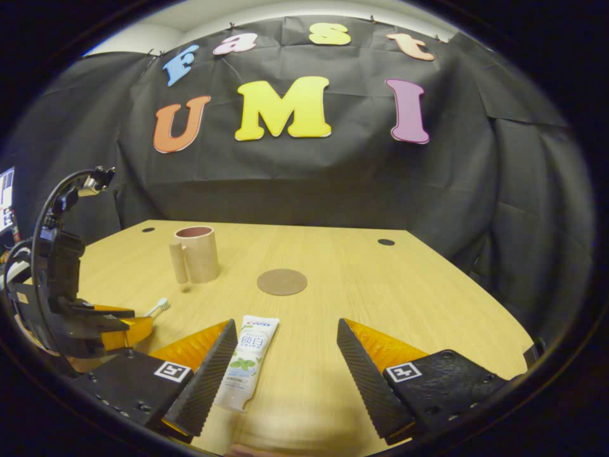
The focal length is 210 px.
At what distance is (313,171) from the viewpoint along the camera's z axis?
68.0 centimetres

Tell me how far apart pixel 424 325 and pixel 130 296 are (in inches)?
20.15

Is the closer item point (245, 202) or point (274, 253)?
point (274, 253)

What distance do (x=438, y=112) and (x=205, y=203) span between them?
3.329 feet

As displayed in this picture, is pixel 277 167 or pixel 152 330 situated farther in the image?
pixel 277 167

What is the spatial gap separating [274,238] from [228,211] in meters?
0.276

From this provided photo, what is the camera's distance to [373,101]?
561mm

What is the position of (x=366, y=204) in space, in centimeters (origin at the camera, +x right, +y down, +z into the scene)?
(22.2, -10.0, 70.1)

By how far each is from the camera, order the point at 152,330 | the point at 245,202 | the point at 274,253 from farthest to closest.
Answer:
1. the point at 245,202
2. the point at 274,253
3. the point at 152,330

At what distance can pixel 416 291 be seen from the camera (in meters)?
0.328

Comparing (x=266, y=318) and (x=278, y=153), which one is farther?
(x=278, y=153)

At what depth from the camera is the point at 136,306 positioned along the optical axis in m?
0.233

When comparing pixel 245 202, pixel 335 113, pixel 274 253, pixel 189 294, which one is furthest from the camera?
pixel 245 202

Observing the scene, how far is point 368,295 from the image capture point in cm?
32.7

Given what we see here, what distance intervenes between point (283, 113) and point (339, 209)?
0.459 metres

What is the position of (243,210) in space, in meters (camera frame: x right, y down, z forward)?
(-0.232, -0.080, 0.754)

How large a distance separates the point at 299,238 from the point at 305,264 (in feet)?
0.615

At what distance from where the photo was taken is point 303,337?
0.231 m

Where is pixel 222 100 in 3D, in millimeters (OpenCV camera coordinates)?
(-335, -622, 646)

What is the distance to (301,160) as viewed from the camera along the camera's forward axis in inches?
26.63

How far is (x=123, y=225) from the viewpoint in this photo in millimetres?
850

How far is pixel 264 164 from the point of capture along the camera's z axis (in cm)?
69.7

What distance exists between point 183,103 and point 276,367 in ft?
3.702
